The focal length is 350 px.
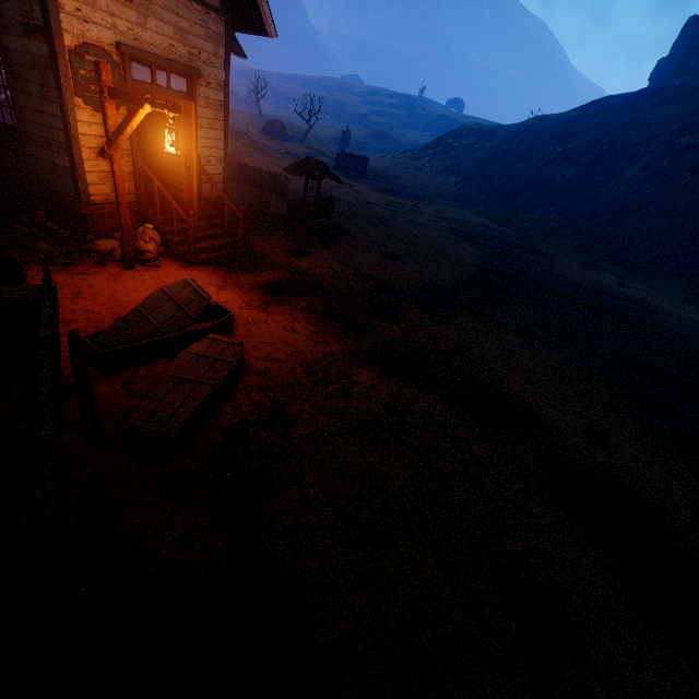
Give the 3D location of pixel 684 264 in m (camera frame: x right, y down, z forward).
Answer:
(18.59, -4.70, 19.41)

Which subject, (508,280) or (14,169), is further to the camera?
(508,280)

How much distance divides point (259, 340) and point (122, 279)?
3.23 m

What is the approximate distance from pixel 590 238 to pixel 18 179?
27.9 meters

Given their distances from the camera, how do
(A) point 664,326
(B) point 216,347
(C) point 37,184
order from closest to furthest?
1. (B) point 216,347
2. (C) point 37,184
3. (A) point 664,326

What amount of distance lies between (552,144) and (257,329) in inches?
1750

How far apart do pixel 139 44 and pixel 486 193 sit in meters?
36.3

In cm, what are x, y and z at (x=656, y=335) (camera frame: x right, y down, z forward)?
(922, -41, 1048)

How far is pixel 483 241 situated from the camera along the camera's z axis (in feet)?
59.6

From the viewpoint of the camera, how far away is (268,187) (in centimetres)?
1769

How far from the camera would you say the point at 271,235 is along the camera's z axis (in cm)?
1134

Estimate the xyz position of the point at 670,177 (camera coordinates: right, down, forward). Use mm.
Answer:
(21554, -11566, 23500)

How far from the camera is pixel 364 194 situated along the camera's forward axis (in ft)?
80.4

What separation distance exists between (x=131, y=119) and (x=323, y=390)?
522 cm

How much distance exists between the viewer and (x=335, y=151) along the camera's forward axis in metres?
50.1

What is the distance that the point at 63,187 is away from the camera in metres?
7.04

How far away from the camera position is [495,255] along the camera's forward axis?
51.0ft

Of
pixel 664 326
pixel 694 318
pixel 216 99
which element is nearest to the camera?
pixel 216 99

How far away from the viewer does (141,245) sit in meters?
7.19

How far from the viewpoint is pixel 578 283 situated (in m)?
14.4

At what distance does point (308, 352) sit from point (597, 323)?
9.29 metres

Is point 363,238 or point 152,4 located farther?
point 363,238

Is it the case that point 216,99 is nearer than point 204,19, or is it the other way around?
point 204,19
